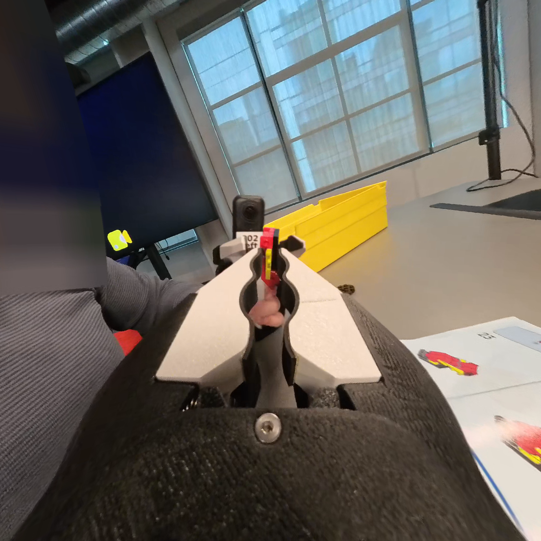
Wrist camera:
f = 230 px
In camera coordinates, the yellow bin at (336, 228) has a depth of 1.4 ft.
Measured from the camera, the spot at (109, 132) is 4.6 ft away.
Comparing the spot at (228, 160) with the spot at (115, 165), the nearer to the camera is the spot at (115, 165).
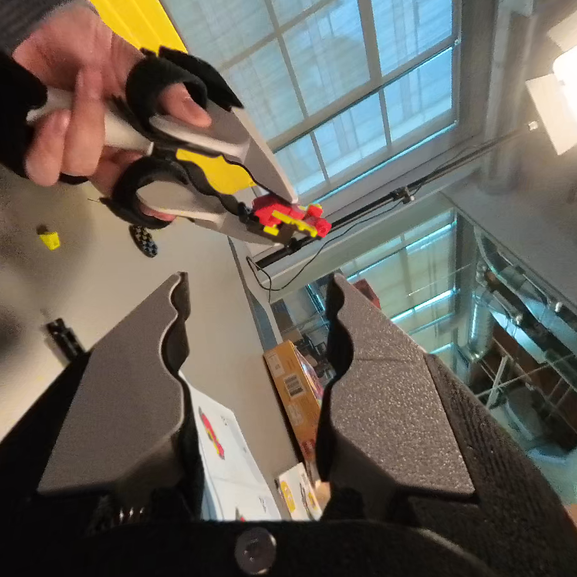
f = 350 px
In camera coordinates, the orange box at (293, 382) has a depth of 1.5 ft.
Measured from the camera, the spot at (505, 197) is 11.2 ft away.
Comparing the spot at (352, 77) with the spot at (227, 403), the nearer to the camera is the spot at (227, 403).
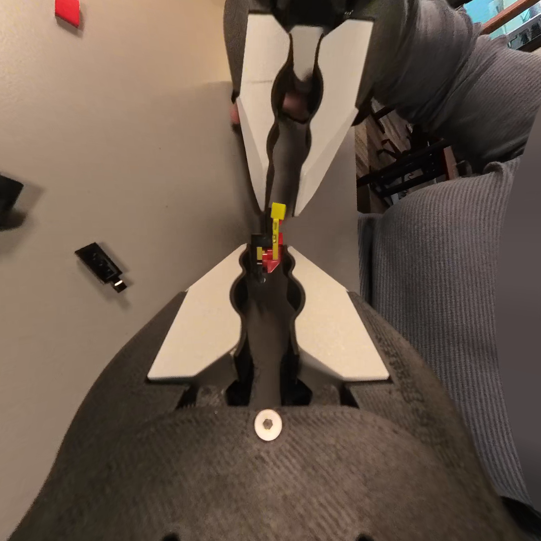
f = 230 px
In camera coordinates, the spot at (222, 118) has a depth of 0.5 ft.
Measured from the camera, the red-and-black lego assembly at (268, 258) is 0.5 ft away.
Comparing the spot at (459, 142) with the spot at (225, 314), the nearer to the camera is the spot at (225, 314).
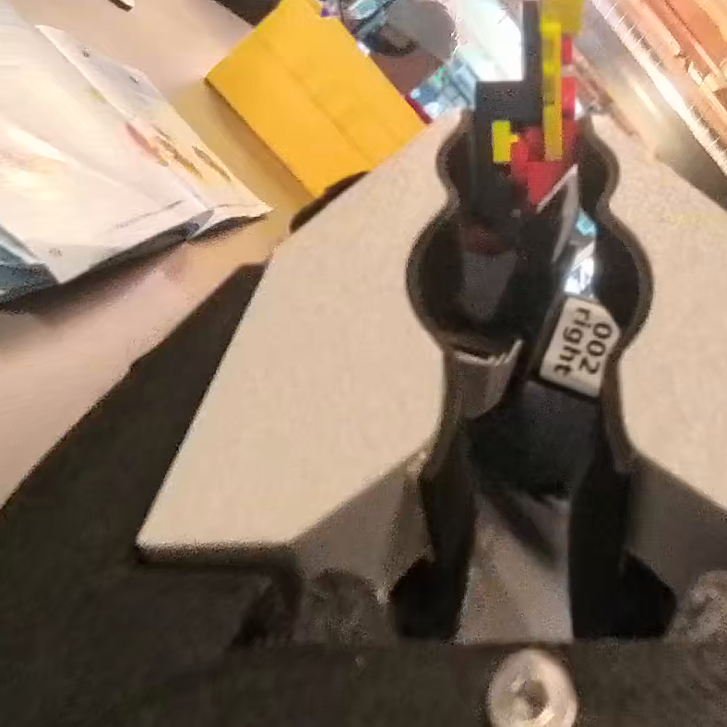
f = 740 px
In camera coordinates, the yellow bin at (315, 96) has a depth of 1.8 ft.
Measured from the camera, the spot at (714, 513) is 0.2 ft away.
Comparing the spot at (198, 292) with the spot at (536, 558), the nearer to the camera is the spot at (198, 292).
